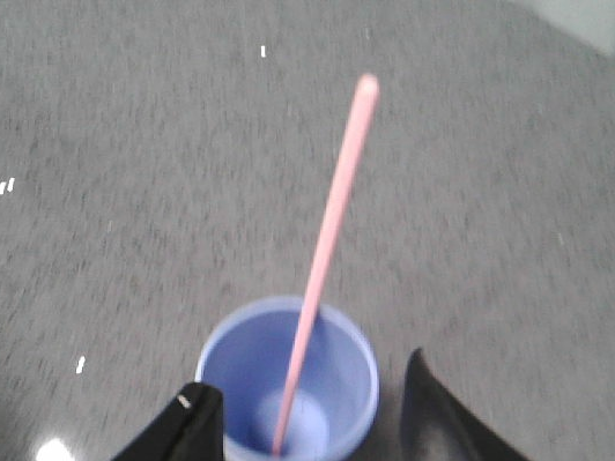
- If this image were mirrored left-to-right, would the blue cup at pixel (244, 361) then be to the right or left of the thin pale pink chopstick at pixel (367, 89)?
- right
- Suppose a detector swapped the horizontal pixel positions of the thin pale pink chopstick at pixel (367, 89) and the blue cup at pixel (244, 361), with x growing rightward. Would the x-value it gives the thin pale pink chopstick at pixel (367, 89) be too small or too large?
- too small
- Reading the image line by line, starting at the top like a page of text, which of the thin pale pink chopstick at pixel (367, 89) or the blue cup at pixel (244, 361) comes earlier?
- the thin pale pink chopstick
